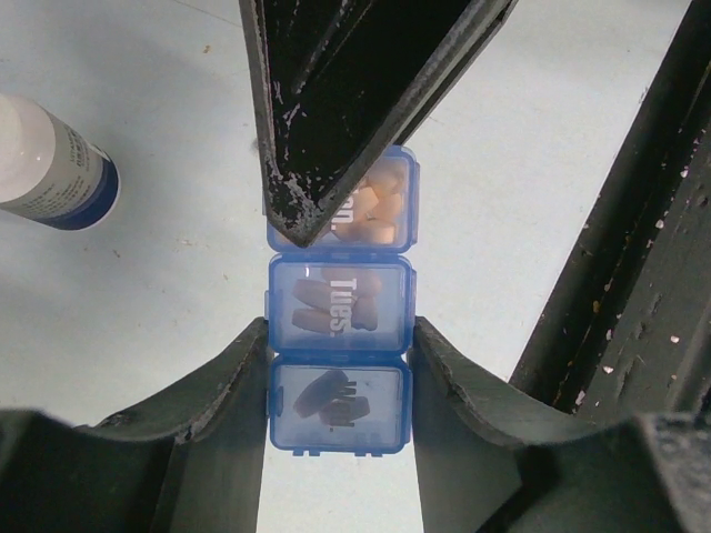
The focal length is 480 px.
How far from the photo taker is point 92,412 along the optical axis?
24.9 centimetres

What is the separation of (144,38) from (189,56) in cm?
3.0

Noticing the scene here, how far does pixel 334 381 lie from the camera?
0.124m

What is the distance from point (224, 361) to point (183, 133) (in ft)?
0.668

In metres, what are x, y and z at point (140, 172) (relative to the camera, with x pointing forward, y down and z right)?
(0.267, -0.053, -0.121)

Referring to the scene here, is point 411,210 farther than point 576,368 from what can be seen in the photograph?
No

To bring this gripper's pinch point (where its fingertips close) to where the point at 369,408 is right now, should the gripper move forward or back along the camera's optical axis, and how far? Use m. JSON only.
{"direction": "back", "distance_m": 0.025}

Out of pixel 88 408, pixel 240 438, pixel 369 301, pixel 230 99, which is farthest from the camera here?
pixel 230 99

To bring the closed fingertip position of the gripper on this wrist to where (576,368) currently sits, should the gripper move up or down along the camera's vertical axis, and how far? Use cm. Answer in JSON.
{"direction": "down", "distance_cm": 3.5}

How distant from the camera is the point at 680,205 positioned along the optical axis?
0.849 feet

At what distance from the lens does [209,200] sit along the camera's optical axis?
0.264 m

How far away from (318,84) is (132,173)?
0.665 feet

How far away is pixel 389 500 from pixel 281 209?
18.8 cm

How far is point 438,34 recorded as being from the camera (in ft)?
0.305

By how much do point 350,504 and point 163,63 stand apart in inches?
10.44

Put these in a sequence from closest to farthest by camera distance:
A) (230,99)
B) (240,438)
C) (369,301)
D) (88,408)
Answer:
(240,438) → (369,301) → (88,408) → (230,99)

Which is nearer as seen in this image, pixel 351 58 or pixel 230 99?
pixel 351 58

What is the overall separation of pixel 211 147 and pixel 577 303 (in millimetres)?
220

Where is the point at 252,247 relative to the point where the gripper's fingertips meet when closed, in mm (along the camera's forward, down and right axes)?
(111, -30, -53)

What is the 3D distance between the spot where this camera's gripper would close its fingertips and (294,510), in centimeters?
14.2

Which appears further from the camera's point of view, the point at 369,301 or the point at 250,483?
the point at 369,301

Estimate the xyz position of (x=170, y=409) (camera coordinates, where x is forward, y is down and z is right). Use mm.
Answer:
(78, 23, -30)

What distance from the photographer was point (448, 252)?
25.9 cm

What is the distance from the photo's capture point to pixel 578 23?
0.908ft

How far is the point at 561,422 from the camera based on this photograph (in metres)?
0.071

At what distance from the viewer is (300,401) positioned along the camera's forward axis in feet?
0.407

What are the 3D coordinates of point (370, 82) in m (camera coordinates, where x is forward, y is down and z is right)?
(0.099, -0.038, 0.003)
